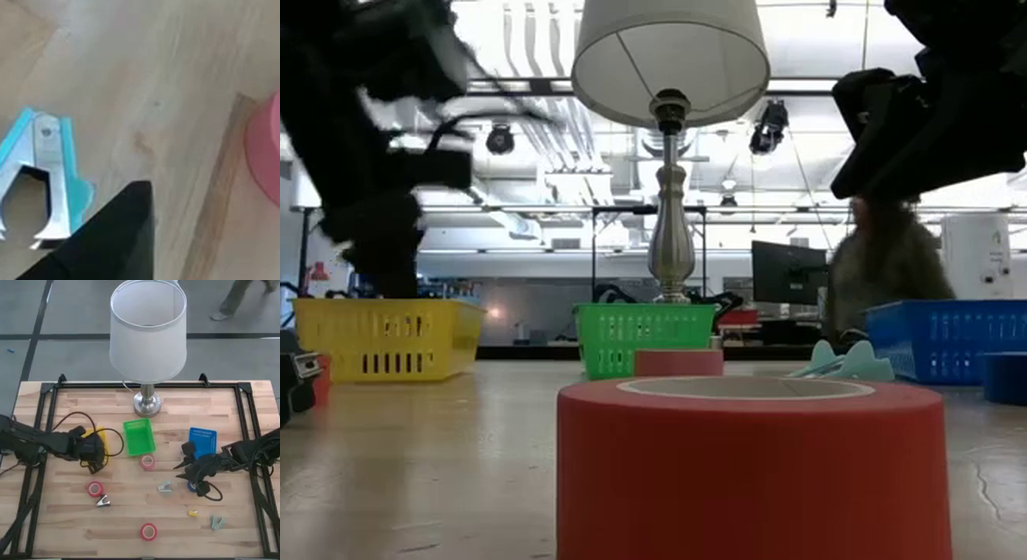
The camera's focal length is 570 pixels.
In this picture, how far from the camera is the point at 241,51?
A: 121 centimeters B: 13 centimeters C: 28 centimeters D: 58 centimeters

C: 28 centimeters

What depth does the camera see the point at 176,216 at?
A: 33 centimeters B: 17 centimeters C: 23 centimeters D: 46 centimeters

C: 23 centimeters

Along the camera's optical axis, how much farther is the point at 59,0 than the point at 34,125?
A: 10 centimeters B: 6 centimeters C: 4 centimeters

C: 4 centimeters

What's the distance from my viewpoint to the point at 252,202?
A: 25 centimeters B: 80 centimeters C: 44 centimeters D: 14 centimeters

A: 25 centimeters

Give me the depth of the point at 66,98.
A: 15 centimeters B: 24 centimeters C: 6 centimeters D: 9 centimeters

B: 24 centimeters

